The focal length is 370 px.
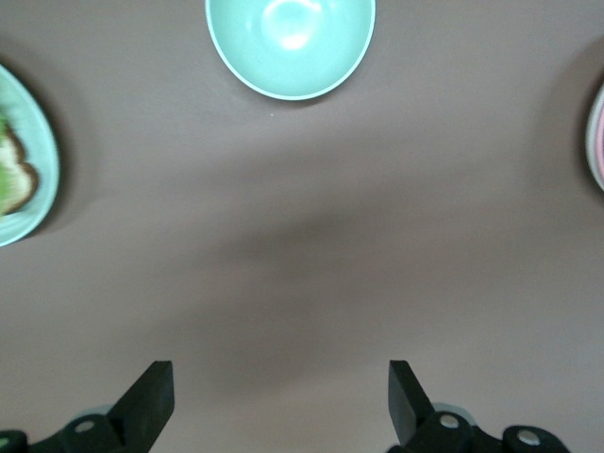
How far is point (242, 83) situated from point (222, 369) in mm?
331

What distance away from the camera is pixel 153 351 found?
438 mm

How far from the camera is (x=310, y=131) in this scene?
0.370m

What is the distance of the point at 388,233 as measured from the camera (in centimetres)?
40.9

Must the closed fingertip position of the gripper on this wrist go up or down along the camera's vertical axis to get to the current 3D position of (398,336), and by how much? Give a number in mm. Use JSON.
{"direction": "down", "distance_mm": 69}

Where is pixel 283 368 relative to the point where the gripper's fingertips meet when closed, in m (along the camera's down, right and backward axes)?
(0.110, -0.016, -0.291)

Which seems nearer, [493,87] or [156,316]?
[493,87]

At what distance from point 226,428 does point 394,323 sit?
262 millimetres

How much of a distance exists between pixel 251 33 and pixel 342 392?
0.423m

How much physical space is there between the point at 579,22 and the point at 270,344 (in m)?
0.468

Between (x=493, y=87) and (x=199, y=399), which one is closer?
(x=493, y=87)

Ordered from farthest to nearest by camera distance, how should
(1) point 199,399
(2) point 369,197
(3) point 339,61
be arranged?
(1) point 199,399, (2) point 369,197, (3) point 339,61

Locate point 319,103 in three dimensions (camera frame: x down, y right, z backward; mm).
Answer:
(-126, 14, -363)

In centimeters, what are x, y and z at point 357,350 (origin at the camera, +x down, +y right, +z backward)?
(14.9, 6.5, -45.3)

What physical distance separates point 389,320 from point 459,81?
0.902 feet

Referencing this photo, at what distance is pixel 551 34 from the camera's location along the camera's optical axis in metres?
0.354

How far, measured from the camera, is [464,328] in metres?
0.454

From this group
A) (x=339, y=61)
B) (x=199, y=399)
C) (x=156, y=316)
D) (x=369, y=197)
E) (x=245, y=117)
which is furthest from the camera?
(x=199, y=399)

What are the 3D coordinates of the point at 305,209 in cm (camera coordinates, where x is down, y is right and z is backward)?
(-2.3, 0.0, -39.5)

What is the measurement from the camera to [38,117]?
13.29 inches

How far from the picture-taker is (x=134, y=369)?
0.445 m

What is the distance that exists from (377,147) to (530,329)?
311 millimetres

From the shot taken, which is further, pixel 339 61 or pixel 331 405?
pixel 331 405

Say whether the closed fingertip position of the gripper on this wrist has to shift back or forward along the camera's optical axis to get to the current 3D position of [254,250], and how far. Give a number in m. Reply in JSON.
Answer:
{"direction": "forward", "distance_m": 0.241}

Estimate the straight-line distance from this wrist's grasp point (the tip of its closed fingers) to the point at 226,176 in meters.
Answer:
0.256

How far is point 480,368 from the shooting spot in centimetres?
47.4

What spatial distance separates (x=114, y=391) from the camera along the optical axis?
1.486 feet
